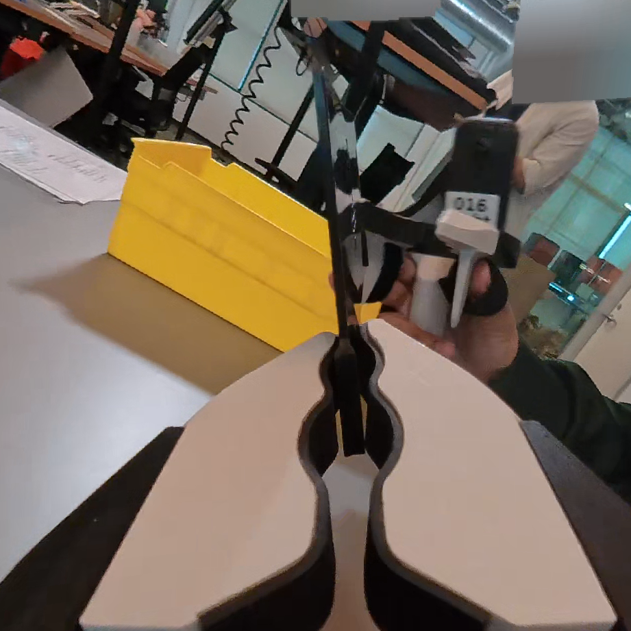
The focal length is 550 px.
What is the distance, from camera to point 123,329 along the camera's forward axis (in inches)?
16.04

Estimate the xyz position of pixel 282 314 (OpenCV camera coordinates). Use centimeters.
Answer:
(-2.6, 0.3, 50.3)

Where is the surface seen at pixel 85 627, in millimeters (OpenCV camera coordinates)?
(-26, 37, 63)

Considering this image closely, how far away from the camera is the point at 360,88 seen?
1.816 meters

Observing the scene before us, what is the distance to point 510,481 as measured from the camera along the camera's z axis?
0.079m

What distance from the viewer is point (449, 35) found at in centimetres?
184.2

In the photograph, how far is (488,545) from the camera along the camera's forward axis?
0.226ft

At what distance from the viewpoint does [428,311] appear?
0.361 meters

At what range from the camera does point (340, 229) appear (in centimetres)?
11.2

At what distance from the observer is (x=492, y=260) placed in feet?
1.084

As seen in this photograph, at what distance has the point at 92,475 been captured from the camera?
0.262 m
